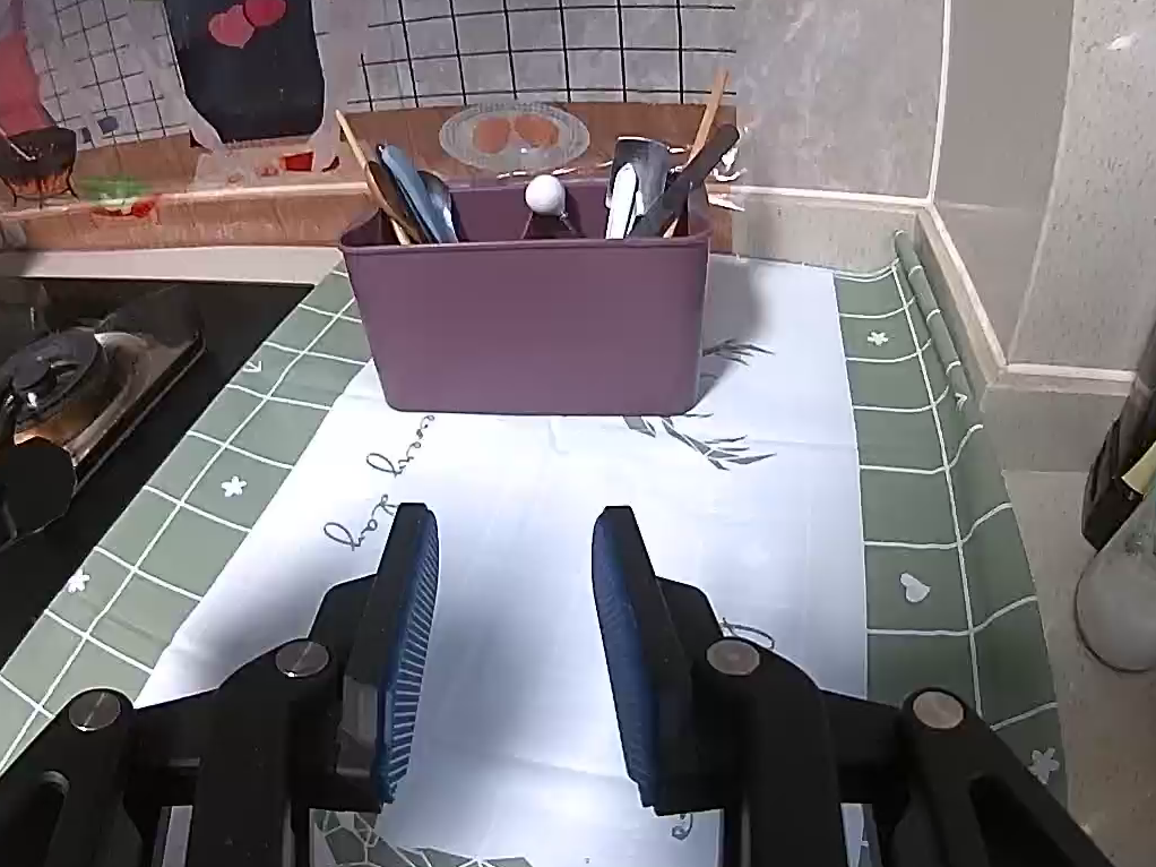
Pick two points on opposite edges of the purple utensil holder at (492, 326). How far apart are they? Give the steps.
Physical size ≈ 17.8 cm
Edges: (356, 297), (702, 297)
Apparent size = 702 − 356 = 346 px
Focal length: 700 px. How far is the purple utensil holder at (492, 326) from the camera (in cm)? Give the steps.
Distance from the camera = focal length × physical size / apparent size = 700 × 17.8 / 346 = 36.0 cm
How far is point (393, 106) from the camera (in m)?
0.524
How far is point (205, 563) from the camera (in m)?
0.319
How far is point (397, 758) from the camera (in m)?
0.071
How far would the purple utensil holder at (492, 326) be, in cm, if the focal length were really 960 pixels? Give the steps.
Distance from the camera = focal length × physical size / apparent size = 960 × 17.8 / 346 = 49.4 cm
